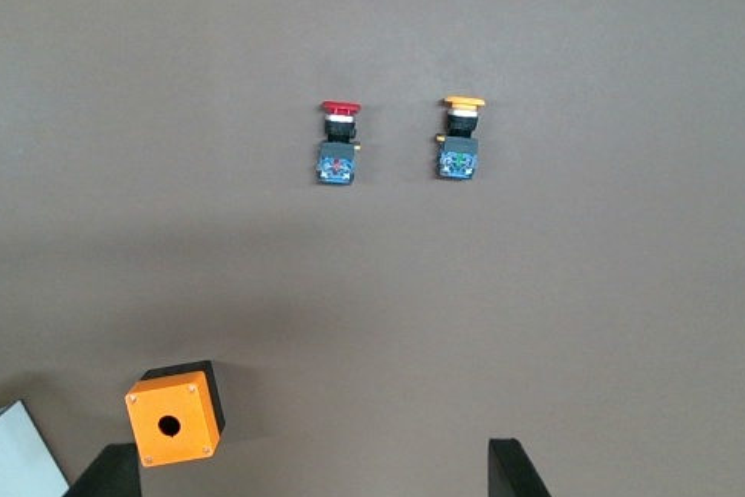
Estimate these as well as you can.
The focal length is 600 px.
From the wrist camera view, how far is the orange box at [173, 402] from the fingertips in millimetres? -> The fingertips are 448 millimeters from the orange box.
